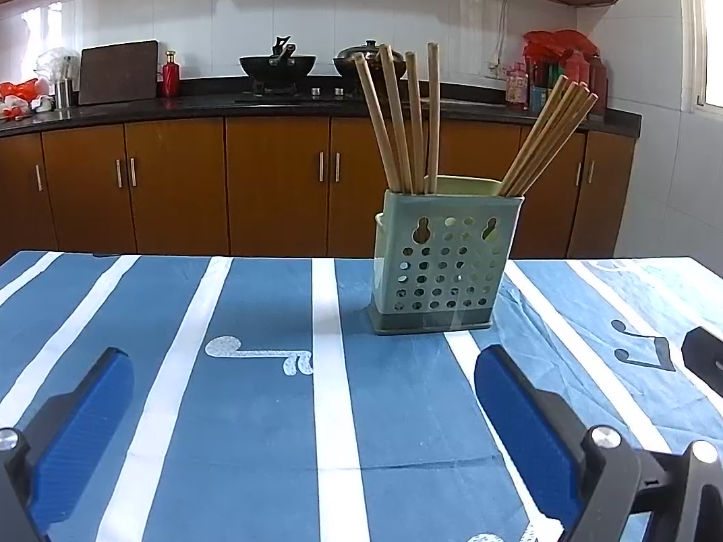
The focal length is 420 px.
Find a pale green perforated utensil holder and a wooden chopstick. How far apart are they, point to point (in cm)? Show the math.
Pale green perforated utensil holder: at (443, 246), depth ≈ 36.2 cm
Wooden chopstick: at (376, 115), depth ≈ 29.6 cm
Gap across the image ≈ 12.2 cm
Depth gap = 36.2 - 29.6 = 6.6 cm
Distance = sqrt(gap across the image^2 + depth gap^2) = sqrt(12.2^2 + 6.6^2) = 13.9 cm
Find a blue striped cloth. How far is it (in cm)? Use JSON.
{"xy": [305, 487], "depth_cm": 23.2}
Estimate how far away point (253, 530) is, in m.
0.199
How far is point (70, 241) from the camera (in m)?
1.545
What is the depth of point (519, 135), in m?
1.512
